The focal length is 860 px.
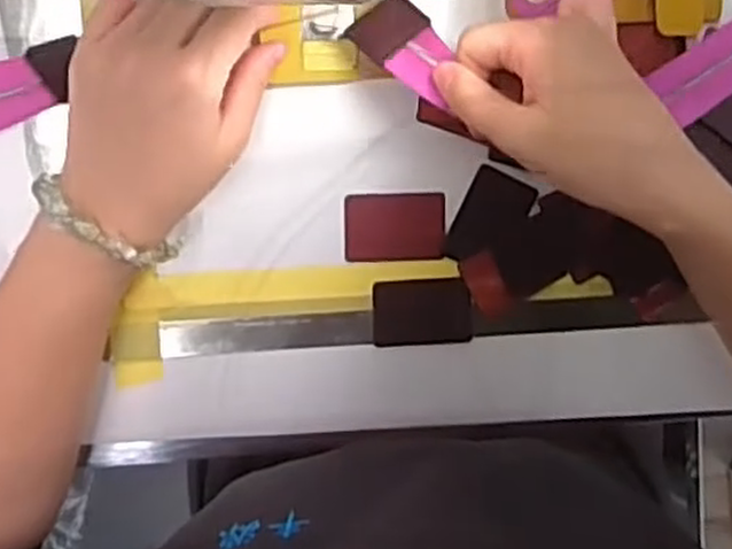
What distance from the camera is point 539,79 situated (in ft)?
1.147

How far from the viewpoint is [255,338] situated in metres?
0.445

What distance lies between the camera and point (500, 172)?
436mm

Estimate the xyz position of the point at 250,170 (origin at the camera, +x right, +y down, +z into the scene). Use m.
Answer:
(-0.057, -0.052, 0.425)

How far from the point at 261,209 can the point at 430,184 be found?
8.7 cm

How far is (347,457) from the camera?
421mm

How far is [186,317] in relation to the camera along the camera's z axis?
1.433ft

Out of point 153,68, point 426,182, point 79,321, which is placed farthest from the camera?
point 426,182

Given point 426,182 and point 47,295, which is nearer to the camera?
point 47,295

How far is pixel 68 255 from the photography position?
14.25 inches

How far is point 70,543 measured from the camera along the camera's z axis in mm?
652

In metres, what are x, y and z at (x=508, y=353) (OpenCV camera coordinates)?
(0.078, 0.043, 0.470)

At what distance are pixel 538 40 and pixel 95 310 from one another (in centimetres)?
22.1

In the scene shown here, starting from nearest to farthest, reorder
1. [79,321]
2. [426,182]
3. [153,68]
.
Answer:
1. [153,68]
2. [79,321]
3. [426,182]

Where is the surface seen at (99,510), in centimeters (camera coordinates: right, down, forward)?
(-20.1, 17.7, 66.7)

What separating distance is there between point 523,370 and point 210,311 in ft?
0.558

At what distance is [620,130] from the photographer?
348mm

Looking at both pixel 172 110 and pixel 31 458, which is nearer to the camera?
pixel 172 110

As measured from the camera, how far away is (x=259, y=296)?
0.439 metres

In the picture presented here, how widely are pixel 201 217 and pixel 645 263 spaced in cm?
23.2

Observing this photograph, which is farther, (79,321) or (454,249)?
(454,249)

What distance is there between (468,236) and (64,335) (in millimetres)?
199

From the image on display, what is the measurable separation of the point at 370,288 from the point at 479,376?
82mm
